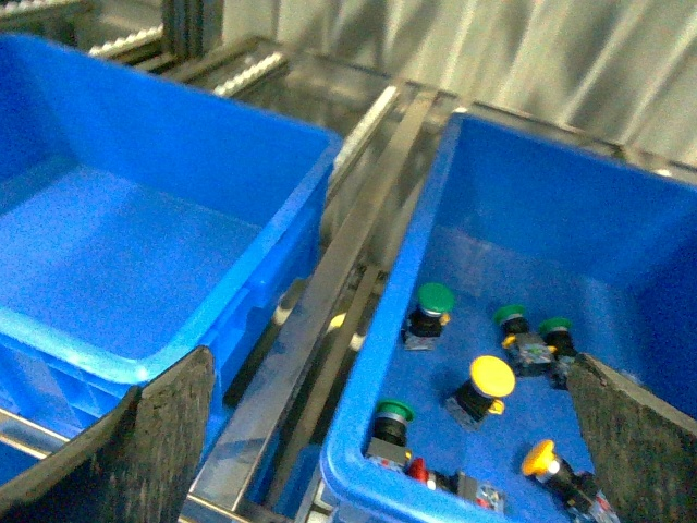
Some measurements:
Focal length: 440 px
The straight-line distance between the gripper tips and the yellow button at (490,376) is 31.7 centimeters.
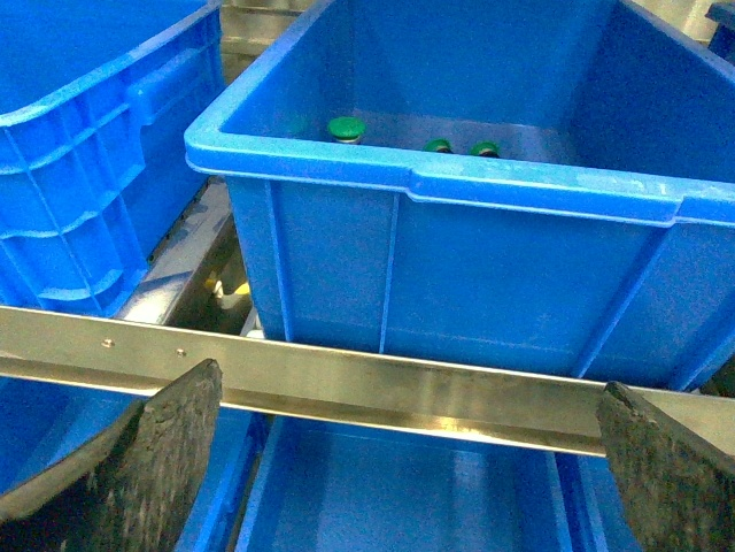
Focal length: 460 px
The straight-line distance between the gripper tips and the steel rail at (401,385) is 20.3 centimeters.
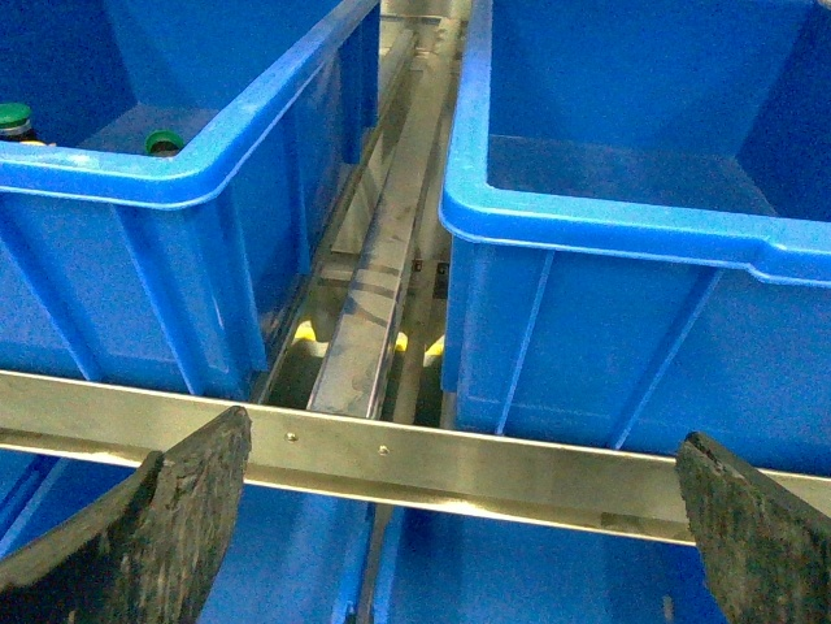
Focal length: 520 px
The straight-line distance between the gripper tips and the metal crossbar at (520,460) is 18.4 centimeters.
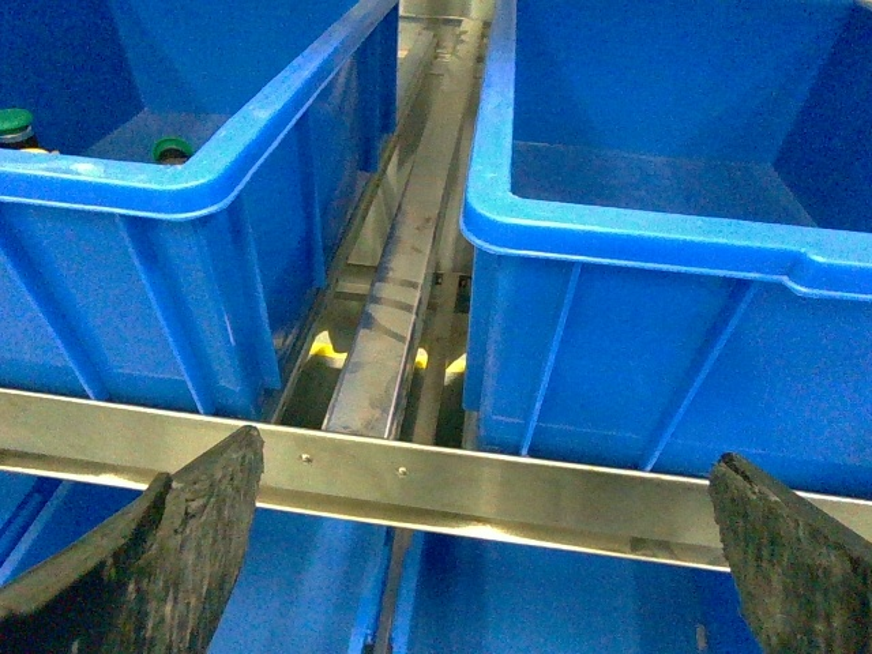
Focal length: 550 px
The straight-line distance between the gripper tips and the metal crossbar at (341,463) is 19.8 centimeters.
